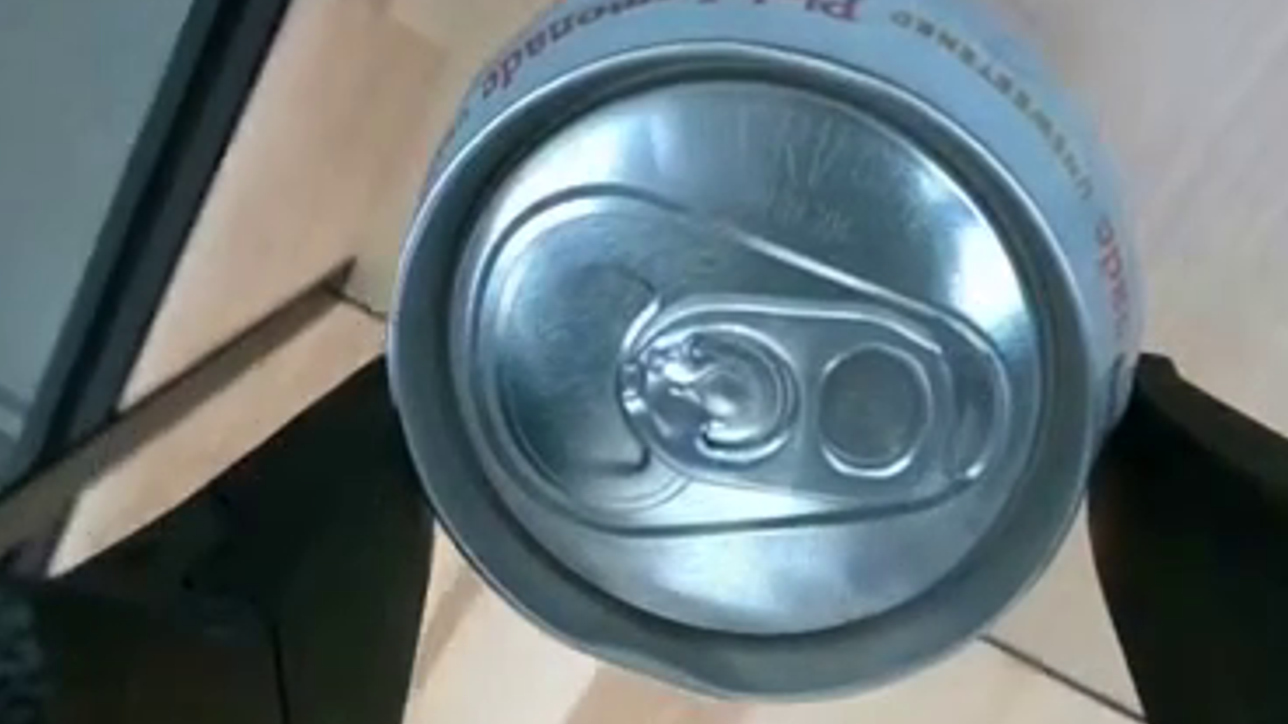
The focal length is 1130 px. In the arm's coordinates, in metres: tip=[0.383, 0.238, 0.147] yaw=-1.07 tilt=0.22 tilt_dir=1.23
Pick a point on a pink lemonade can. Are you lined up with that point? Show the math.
Pink lemonade can: pixel (754, 407)
Going straight down, the gripper lands at: (769, 410)
Gap right in the picture ~ 0.000 m
Gap up in the picture ~ 0.008 m
Picture right, in the arm's axes = (cos(yaw), sin(yaw)) = (cos(-1.07), sin(-1.07)) = (0.480, -0.877)
Picture up, in the arm's axes = (-sin(yaw), cos(yaw)) = (0.877, 0.480)
Move = gap right * picture right + gap up * picture up = 0.000 * (0.480, -0.877) + 0.008 * (0.877, 0.480) = (0.007, 0.004) m
Target = tip + move = (0.383, 0.238) + (0.007, 0.004) = (0.390, 0.242) m
Distance to move = sqrt(0.007**2 + 0.004**2) = 0.008 m
Lined up (within 0.02 m)? 0.008 < 0.02, so yes
